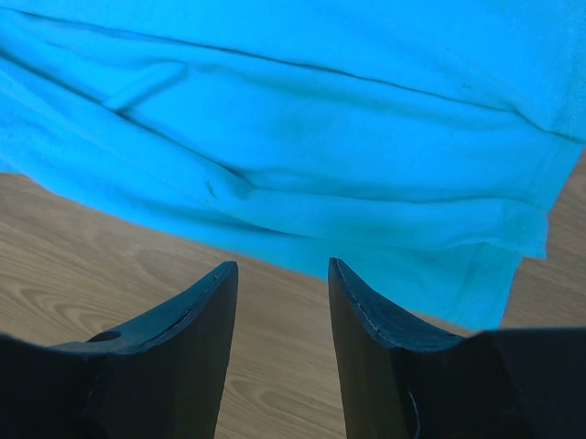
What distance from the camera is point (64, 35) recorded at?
0.214 m

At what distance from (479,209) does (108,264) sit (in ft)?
0.812

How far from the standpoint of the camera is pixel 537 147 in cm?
19.4

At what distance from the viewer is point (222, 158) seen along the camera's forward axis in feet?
0.724

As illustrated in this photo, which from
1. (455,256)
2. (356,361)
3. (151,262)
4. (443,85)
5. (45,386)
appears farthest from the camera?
(151,262)

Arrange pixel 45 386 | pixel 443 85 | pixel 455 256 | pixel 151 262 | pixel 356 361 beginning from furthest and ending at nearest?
1. pixel 151 262
2. pixel 455 256
3. pixel 443 85
4. pixel 356 361
5. pixel 45 386

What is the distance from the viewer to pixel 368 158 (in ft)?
0.684

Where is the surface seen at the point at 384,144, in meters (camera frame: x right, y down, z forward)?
(0.051, -0.044, 0.205)

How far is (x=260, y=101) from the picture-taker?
20.9 centimetres

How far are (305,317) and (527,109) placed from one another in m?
0.178

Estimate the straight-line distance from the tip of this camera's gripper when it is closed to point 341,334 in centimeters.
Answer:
4.3

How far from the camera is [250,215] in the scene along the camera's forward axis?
0.207 meters

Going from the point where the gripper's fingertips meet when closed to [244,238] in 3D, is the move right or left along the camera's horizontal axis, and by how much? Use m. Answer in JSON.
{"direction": "left", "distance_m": 0.026}

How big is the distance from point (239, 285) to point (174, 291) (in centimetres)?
4.9

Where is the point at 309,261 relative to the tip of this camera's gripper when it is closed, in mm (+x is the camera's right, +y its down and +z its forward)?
(14, 5, 71)

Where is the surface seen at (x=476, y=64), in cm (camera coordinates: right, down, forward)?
(9.5, -8.3, 18.7)

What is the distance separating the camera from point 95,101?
8.81 inches

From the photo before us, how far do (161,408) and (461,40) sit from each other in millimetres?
209

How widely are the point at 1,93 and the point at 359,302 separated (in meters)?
0.253

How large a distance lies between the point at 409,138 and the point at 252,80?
0.095 metres

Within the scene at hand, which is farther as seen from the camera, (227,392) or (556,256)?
(227,392)

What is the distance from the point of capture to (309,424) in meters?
0.266

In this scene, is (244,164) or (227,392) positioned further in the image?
(227,392)

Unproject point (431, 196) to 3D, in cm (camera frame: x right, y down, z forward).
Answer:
(7.9, -1.5, 20.8)

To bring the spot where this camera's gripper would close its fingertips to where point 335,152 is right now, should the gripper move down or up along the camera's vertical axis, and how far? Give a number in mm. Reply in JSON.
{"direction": "up", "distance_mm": 60}

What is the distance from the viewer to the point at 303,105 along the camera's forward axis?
20.7 cm
